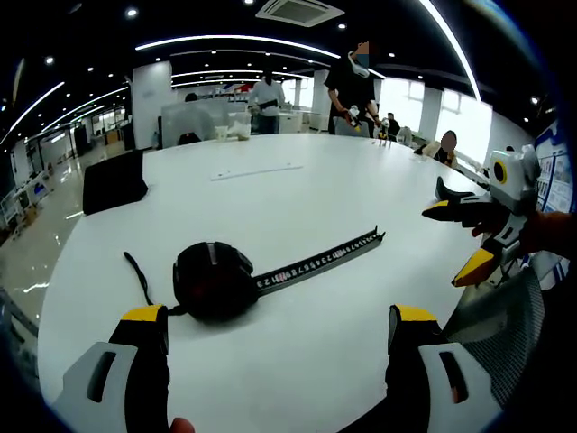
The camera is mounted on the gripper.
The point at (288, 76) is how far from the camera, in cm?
532.0
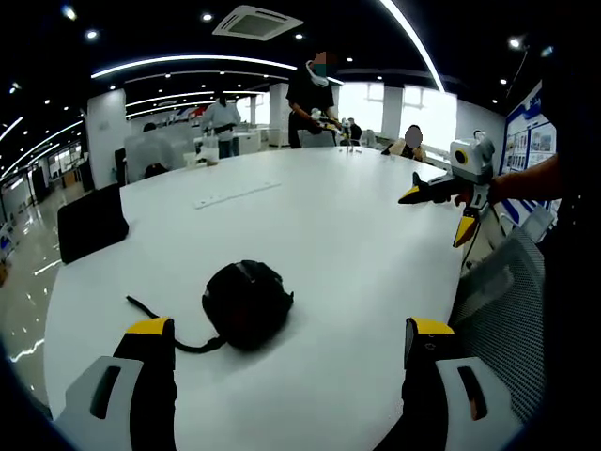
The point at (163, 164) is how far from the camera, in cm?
93.6
